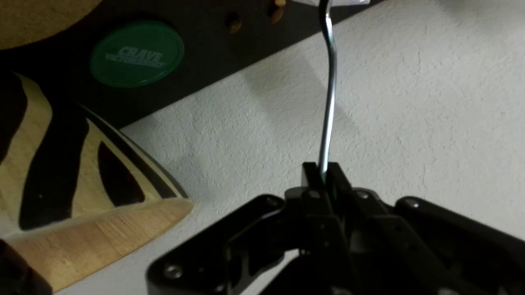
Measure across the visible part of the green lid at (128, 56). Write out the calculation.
Real size ≈ 8.7 cm
Opposite edges: (89, 71), (181, 38)
Apparent size = √((181 - 89)² + (71 - 38)²) = 98 px
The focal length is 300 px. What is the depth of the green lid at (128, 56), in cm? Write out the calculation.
Depth = focal length · real size / apparent size = 300 · 8.7 / 98 = 26.6 cm
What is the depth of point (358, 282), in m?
0.073
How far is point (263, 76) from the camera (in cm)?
41.6
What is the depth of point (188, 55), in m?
0.330
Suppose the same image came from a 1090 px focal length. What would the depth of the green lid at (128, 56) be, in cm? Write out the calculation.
Depth = focal length · real size / apparent size = 1090 · 8.7 / 98 = 96.8 cm
